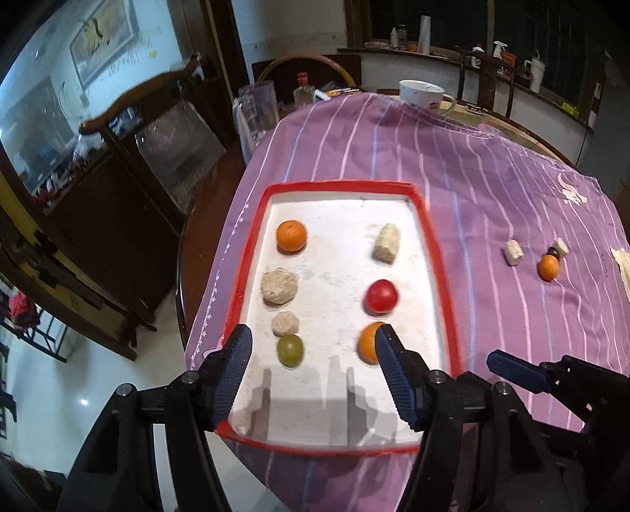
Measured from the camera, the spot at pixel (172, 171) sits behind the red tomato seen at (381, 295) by 12.6 inches.
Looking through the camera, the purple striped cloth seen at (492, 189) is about 12.5 inches away.
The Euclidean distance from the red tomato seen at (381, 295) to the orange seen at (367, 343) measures 1.8 inches.
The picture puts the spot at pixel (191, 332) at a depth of 10.4 inches.
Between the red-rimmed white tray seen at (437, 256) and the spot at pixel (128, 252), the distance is 46.7 inches.
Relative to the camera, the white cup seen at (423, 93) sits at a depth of 14.4 inches.
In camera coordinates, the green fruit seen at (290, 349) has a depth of 7.8 inches.
